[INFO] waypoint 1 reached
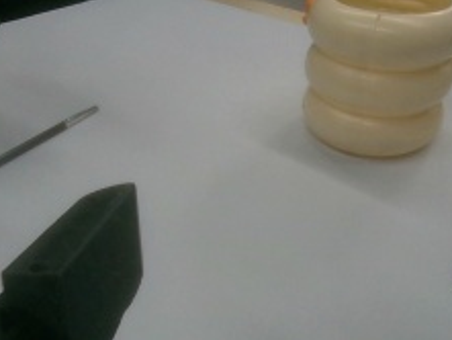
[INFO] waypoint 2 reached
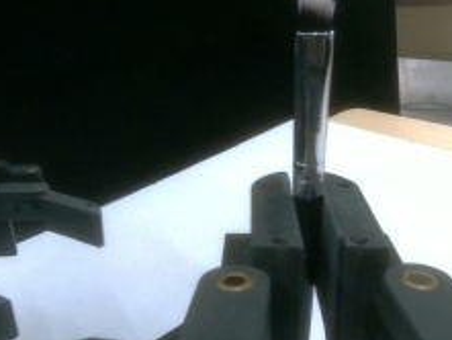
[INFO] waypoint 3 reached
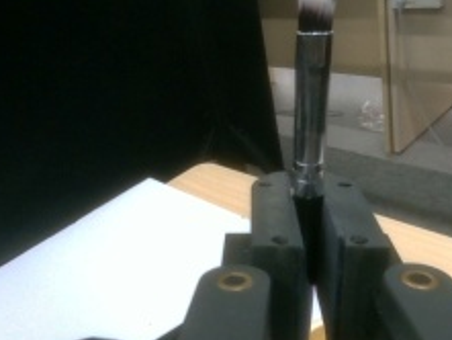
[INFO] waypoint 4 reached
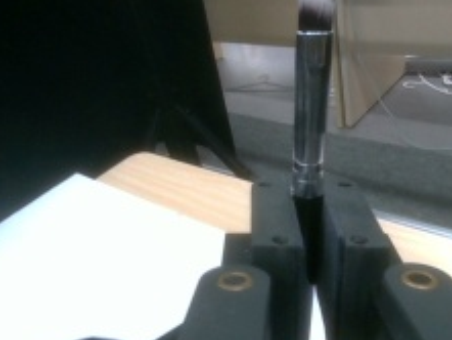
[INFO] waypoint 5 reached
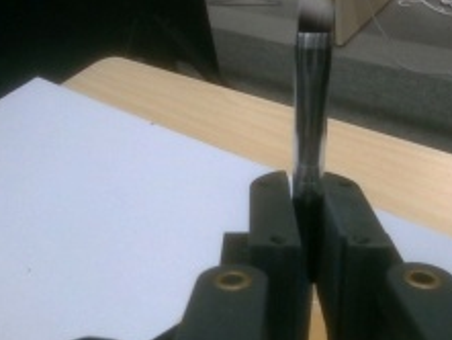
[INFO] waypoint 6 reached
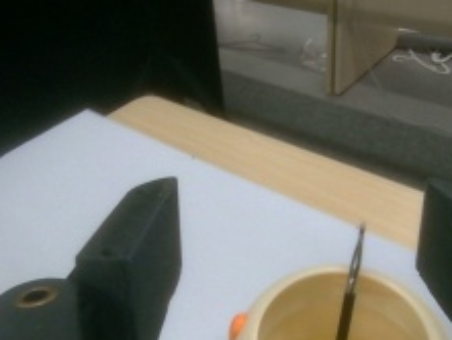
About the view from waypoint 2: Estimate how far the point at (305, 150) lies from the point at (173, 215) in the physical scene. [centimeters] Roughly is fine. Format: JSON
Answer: {"answer_cm": 39}
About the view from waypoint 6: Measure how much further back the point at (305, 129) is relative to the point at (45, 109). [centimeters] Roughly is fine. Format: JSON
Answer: {"answer_cm": 35}
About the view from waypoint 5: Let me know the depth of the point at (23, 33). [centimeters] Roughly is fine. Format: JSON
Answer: {"answer_cm": 119}
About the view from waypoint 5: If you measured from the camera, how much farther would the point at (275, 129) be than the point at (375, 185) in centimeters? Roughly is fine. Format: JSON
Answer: {"answer_cm": 7}
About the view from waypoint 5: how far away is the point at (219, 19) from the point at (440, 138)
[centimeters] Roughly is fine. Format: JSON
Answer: {"answer_cm": 116}
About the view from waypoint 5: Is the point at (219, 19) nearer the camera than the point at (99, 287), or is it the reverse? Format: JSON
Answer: {"answer": "point at (99, 287)"}
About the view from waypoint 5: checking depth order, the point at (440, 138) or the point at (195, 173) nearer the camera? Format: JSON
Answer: {"answer": "point at (195, 173)"}
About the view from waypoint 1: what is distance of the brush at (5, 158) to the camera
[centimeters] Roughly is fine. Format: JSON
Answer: {"answer_cm": 33}
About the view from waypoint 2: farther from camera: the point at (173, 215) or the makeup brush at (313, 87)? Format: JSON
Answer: {"answer": "point at (173, 215)"}
